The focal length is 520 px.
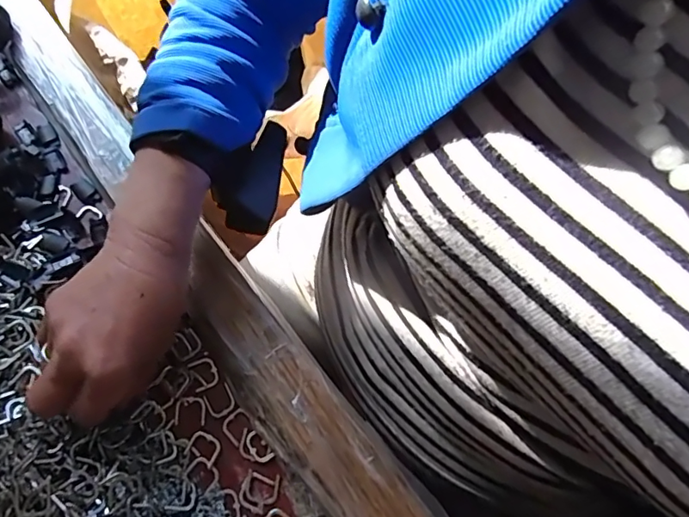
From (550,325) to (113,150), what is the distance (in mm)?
301

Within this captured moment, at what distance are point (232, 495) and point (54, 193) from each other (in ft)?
0.786

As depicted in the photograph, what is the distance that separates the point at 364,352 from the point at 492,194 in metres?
0.187

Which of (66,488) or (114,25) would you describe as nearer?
(66,488)

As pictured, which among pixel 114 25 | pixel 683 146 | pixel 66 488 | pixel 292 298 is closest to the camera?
pixel 683 146

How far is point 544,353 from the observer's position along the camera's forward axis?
0.194 meters

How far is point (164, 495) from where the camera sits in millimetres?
283

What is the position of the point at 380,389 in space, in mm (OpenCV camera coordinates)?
(20, 83, 347)

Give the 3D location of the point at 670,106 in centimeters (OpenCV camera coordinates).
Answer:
(8.8, -4.3, 16.0)

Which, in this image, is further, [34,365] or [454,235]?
[34,365]

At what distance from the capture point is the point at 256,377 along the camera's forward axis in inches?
12.09

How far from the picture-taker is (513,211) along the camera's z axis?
7.12 inches

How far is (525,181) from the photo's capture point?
17.8 cm

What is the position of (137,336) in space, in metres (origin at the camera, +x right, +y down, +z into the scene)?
(-0.108, 0.041, 0.254)

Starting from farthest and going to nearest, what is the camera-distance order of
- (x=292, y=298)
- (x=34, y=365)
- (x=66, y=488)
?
1. (x=292, y=298)
2. (x=34, y=365)
3. (x=66, y=488)

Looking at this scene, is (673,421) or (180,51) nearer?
(673,421)

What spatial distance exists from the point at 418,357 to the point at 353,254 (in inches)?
2.80

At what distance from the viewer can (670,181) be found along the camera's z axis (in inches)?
6.49

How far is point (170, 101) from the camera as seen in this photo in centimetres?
26.6

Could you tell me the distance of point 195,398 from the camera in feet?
1.017

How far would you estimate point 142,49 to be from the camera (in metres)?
0.774

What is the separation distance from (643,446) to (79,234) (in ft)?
1.070

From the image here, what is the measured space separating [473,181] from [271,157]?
16.2 cm
